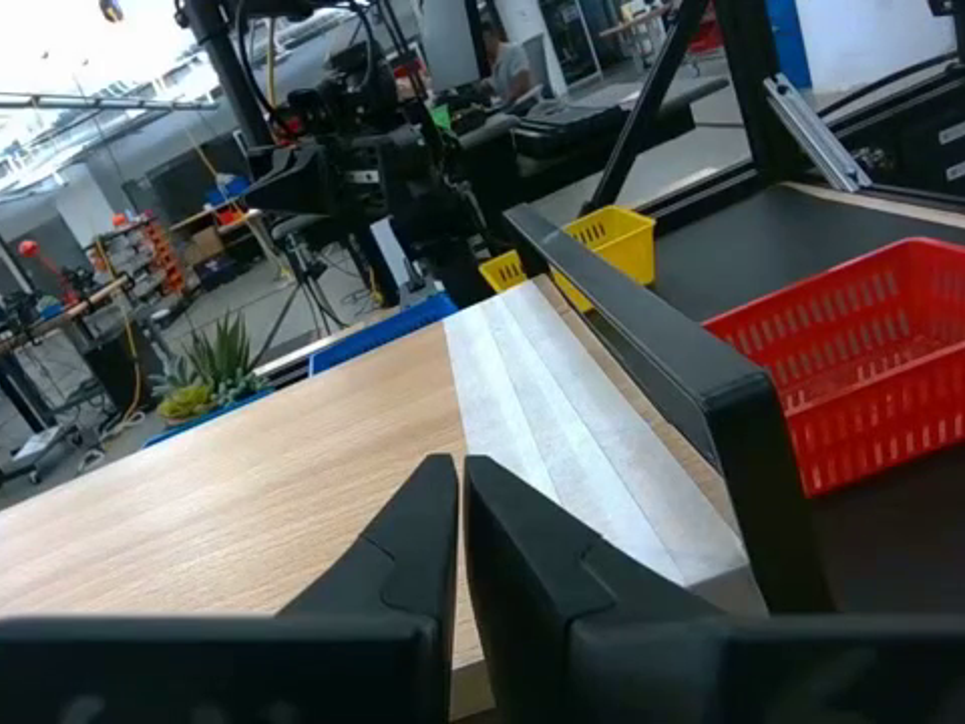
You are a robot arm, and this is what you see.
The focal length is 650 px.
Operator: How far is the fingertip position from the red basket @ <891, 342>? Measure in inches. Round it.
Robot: 17 inches
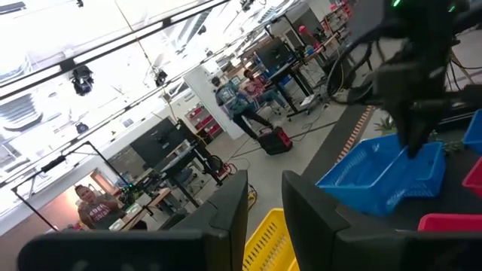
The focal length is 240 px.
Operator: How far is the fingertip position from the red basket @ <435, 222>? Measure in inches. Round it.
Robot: 14 inches
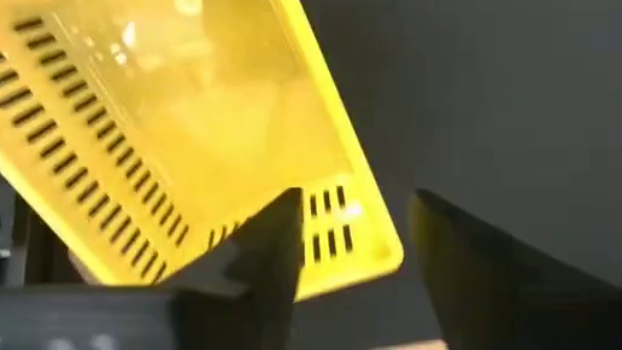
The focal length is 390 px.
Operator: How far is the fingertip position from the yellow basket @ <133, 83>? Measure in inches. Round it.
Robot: 5 inches
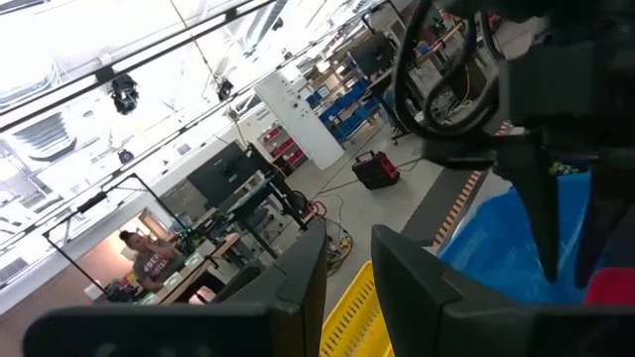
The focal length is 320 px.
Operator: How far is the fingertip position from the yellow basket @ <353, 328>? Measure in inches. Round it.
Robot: 12 inches
